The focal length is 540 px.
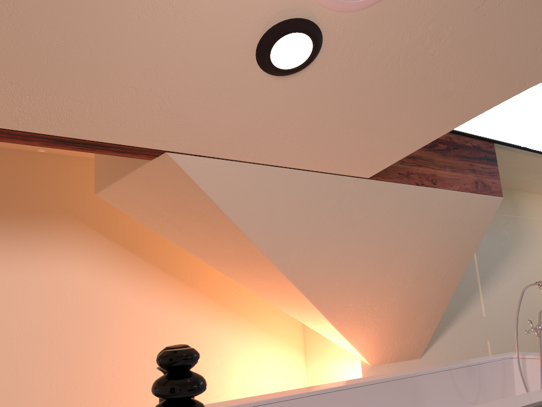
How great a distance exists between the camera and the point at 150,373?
3.17 meters

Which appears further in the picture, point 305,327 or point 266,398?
point 305,327

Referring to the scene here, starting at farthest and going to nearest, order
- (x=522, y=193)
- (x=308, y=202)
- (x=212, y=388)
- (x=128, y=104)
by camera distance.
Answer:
1. (x=522, y=193)
2. (x=212, y=388)
3. (x=308, y=202)
4. (x=128, y=104)

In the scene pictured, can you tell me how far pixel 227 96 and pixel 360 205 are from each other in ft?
3.47

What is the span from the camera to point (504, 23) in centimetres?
212

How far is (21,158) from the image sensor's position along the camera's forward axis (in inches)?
118

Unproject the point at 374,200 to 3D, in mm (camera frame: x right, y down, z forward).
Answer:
(528, -13, 2749)

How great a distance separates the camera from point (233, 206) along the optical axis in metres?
2.29

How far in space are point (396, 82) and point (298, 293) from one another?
47.1 inches

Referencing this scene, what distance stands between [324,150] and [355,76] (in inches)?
15.2

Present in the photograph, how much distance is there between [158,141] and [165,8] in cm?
52

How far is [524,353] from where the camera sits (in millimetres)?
2798

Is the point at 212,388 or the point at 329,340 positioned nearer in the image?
the point at 212,388

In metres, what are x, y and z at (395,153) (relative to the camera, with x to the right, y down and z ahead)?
(0.59, -0.23, 2.57)

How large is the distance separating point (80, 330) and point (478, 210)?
2440 mm

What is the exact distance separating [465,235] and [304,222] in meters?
1.31

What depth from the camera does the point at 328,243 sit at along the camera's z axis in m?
2.71

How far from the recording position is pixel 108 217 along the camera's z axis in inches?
127

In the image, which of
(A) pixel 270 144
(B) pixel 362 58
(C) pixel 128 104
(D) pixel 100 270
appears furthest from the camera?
(D) pixel 100 270

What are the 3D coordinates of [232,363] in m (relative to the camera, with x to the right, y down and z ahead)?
(-0.25, 1.05, 3.51)

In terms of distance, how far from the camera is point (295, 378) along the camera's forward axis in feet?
12.4

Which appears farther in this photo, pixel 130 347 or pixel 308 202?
pixel 130 347

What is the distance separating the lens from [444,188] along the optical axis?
3.02 meters
